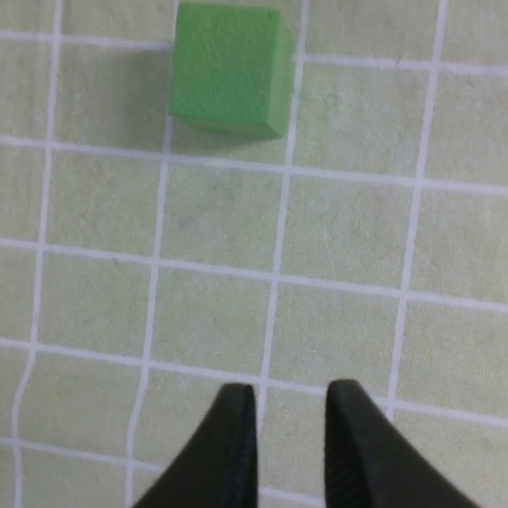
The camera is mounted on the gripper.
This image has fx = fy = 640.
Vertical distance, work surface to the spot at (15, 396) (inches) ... 0
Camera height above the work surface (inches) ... 9
